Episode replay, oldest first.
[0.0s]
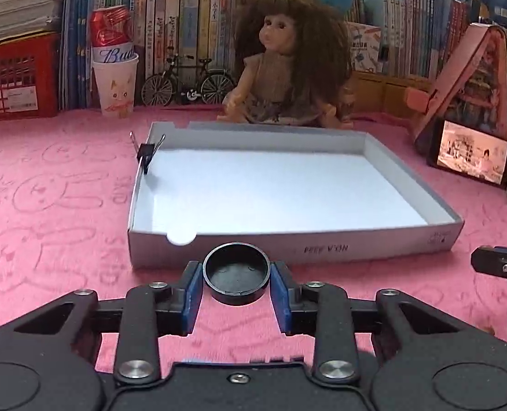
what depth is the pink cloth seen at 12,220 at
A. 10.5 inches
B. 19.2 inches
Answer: A
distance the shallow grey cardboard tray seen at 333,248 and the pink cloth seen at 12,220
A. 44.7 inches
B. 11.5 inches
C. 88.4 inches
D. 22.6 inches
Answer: B
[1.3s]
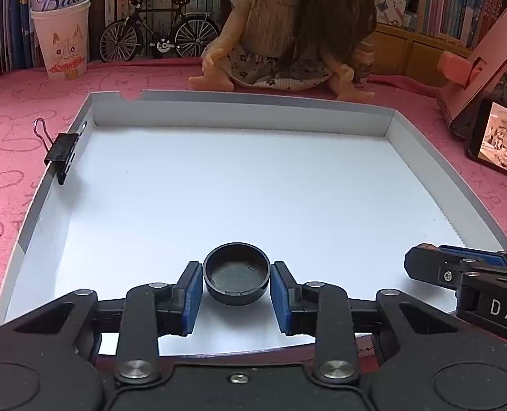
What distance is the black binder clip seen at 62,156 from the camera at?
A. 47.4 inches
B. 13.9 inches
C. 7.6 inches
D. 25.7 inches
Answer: C
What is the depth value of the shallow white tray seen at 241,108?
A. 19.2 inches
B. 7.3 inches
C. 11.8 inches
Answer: C
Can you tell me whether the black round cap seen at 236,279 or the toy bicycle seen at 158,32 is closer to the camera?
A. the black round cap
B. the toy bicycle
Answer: A
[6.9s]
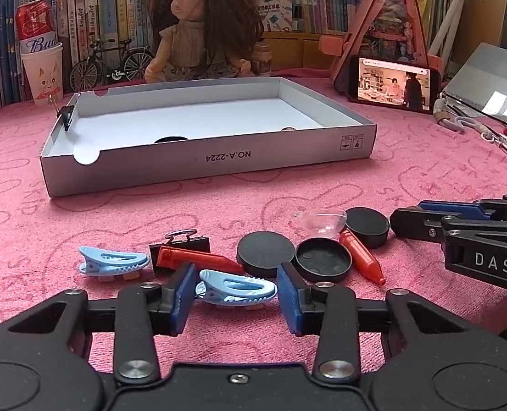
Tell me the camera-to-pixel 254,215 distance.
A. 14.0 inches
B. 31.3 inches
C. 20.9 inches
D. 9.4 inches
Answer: D
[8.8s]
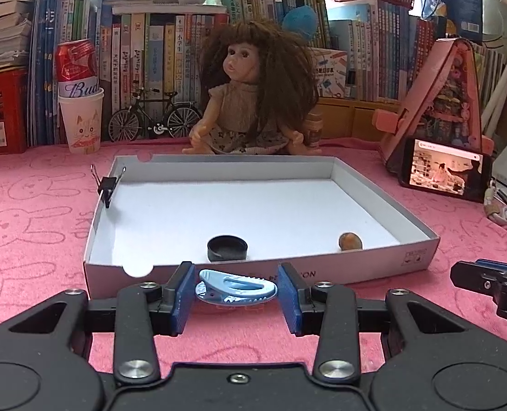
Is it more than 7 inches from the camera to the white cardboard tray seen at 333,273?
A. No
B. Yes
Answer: B
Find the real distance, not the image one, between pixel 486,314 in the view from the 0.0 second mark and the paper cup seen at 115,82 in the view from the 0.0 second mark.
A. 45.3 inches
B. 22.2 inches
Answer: B
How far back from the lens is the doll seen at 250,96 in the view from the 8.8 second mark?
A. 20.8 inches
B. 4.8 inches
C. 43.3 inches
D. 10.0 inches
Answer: A
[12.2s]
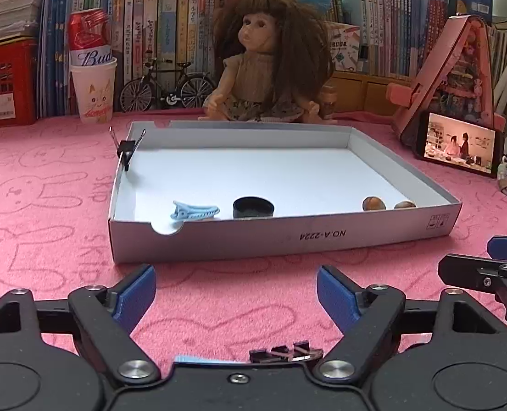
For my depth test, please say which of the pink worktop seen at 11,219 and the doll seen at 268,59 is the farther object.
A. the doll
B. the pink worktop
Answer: A
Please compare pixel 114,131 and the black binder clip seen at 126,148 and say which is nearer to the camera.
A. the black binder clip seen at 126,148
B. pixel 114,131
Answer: A
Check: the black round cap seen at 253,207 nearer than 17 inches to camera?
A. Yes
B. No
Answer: A
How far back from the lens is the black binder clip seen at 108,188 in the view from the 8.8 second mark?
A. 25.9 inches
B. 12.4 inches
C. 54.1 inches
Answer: B
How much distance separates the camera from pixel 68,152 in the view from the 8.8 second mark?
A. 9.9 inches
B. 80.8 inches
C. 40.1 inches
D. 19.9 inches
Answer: D
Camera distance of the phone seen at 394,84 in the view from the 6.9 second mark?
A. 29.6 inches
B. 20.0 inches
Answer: B
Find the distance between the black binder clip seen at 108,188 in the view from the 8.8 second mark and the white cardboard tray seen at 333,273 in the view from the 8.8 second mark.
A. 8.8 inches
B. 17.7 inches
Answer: A
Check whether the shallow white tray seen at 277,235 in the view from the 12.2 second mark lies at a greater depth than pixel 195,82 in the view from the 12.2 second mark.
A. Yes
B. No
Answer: B
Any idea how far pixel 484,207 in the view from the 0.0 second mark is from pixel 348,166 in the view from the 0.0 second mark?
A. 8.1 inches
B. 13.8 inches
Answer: A
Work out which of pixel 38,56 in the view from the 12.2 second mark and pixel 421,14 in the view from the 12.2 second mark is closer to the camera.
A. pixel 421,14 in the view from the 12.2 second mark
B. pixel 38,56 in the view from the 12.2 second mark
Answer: B
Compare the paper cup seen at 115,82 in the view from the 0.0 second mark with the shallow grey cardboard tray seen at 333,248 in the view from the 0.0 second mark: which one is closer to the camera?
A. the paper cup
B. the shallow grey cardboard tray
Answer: B
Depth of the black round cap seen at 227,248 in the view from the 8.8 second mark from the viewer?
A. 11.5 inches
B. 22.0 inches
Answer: A
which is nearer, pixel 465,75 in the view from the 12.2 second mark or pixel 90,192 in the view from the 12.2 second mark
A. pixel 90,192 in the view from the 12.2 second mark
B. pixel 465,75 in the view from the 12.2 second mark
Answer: A
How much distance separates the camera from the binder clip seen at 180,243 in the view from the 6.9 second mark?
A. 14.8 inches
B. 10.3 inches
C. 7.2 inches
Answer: C
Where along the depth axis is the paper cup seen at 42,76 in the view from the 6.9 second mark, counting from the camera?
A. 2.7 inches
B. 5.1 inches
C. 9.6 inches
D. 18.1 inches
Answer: D
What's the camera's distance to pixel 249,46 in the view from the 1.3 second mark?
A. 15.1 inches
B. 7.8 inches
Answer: A
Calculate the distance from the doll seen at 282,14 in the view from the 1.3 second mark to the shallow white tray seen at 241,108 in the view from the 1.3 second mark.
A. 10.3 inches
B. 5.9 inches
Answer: B
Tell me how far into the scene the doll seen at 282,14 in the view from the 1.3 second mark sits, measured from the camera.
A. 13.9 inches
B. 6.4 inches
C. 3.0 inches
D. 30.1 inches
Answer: A
